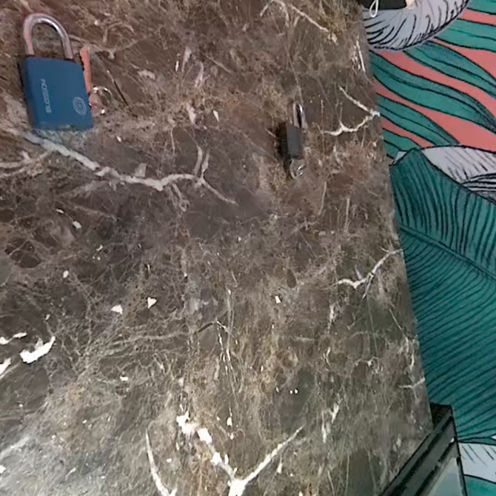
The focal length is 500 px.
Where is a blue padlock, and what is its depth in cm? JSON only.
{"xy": [54, 78], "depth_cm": 27.9}
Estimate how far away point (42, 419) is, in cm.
26.6
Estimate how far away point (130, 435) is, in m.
0.307
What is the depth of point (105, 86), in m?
0.326
